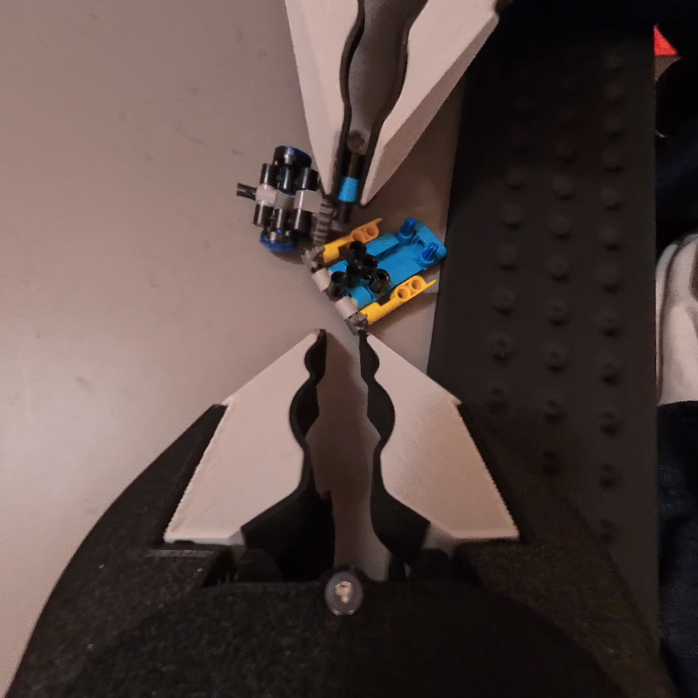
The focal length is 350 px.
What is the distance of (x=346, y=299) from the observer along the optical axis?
14.8 cm

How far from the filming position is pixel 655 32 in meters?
0.209

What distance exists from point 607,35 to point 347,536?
294 mm

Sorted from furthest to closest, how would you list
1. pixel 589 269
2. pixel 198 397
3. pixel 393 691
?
pixel 589 269, pixel 198 397, pixel 393 691

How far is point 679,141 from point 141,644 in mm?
312

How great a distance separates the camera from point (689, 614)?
173mm

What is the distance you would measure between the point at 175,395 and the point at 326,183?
102 mm

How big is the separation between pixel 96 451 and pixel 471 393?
0.489ft

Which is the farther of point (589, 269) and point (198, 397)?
point (589, 269)

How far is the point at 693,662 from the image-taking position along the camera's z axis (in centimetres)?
16.7

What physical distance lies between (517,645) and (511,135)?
0.681 ft

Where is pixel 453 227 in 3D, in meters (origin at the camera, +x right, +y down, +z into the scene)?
(0.051, -0.059, 0.175)

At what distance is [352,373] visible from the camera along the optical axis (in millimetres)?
157

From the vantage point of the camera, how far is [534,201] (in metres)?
0.170

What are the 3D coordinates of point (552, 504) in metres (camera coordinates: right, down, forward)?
(0.040, 0.031, 0.067)

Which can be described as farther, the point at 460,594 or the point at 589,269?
the point at 589,269

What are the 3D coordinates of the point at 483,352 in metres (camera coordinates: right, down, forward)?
(0.057, 0.002, 0.149)

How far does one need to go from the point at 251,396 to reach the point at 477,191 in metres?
0.148

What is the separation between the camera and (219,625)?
4.6 centimetres

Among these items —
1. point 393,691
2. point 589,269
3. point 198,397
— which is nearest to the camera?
point 393,691

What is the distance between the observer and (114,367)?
0.454 feet

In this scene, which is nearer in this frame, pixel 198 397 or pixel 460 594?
pixel 460 594

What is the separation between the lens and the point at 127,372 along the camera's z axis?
139mm
